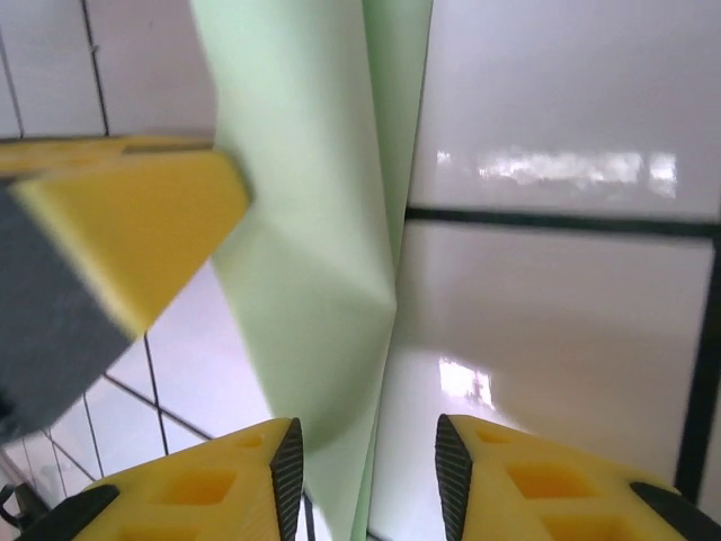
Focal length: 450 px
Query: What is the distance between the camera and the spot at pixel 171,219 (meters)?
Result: 0.089 m
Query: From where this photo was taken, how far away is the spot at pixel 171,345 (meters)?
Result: 0.189 m
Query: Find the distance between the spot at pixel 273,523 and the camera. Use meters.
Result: 0.074 m
